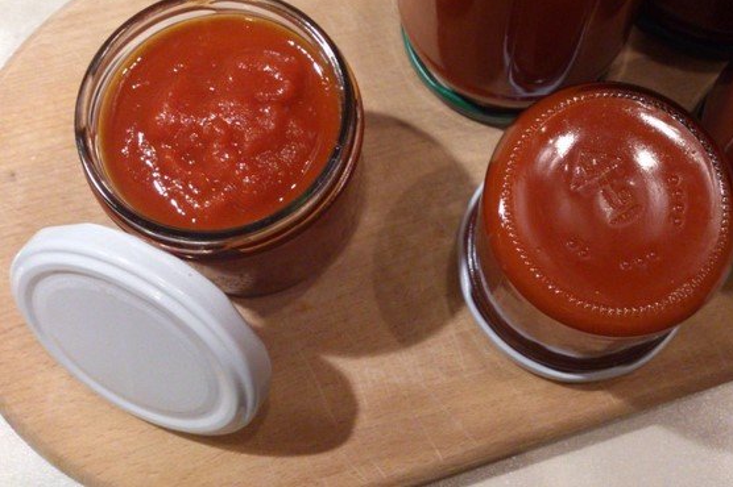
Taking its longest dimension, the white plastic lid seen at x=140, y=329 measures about 0.067m.
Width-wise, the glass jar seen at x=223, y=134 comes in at 0.069m.
